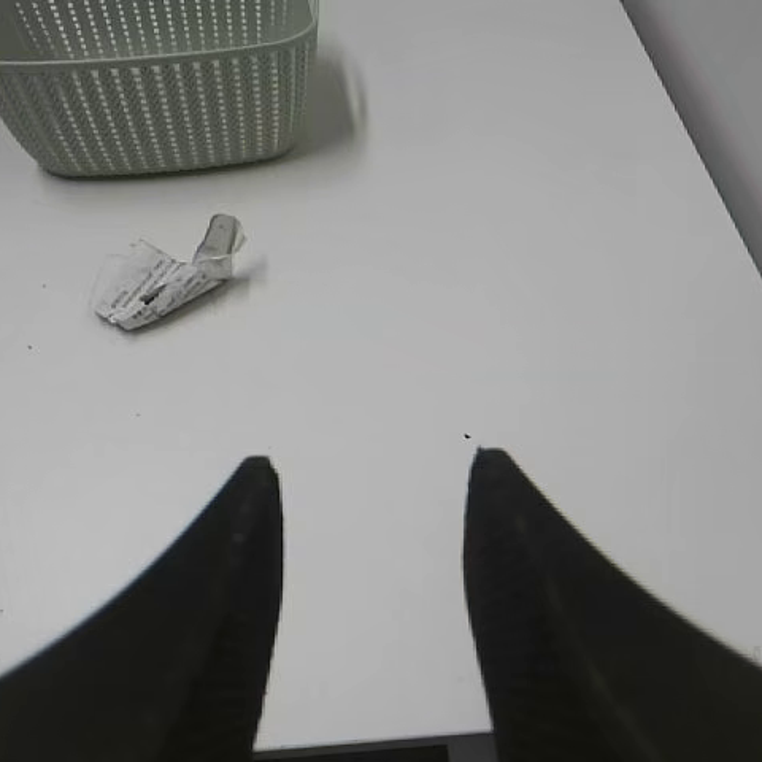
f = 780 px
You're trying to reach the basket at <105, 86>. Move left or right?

left

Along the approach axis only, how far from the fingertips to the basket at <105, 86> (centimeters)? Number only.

36.9

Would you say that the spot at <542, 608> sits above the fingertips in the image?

no

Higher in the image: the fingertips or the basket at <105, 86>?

the basket at <105, 86>

